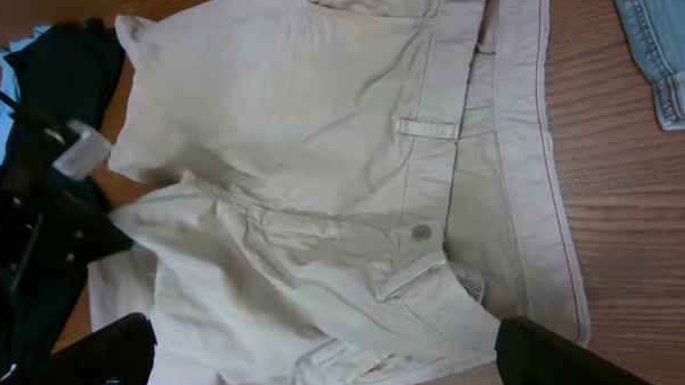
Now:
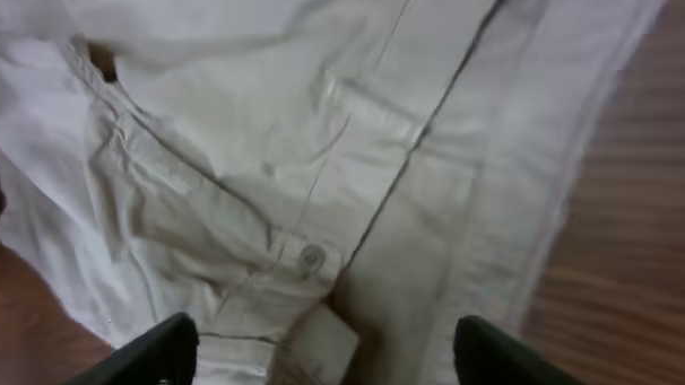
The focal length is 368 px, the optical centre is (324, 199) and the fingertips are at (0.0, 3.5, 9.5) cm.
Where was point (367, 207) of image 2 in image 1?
[444, 183]
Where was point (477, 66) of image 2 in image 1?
[475, 85]
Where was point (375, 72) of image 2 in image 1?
[420, 109]
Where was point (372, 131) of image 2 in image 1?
[430, 139]
